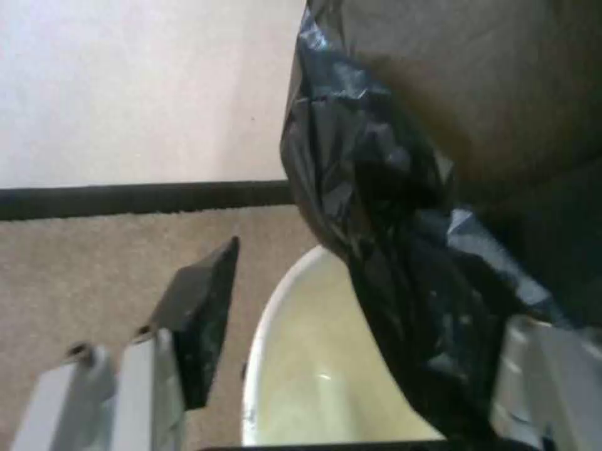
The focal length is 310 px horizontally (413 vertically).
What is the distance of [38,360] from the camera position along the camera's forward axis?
430 millimetres

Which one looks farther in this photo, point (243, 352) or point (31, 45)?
point (243, 352)

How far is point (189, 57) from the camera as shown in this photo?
37.8cm

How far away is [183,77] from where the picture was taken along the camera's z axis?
0.396 meters

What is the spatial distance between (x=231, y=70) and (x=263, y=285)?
28.2 cm

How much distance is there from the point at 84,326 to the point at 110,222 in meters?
0.142

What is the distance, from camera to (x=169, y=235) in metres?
0.554

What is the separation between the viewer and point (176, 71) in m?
0.387

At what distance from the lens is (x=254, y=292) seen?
1.796 feet

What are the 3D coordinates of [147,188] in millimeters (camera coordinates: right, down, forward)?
(-266, -52, 532)

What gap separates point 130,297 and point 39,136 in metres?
0.211

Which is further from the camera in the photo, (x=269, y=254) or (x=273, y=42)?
(x=269, y=254)

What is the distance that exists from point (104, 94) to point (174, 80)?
8.9cm

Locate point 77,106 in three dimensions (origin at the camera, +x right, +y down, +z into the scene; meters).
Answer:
(-0.286, -0.118, 0.391)

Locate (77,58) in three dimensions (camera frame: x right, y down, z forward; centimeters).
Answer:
(-25.5, -14.6, 34.8)

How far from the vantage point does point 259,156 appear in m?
0.537

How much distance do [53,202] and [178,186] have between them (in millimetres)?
197

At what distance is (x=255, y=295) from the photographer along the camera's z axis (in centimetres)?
54.6

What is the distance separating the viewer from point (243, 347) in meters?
0.503

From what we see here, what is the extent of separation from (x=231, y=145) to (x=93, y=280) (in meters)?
0.277

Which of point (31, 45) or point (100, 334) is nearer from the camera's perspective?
point (31, 45)
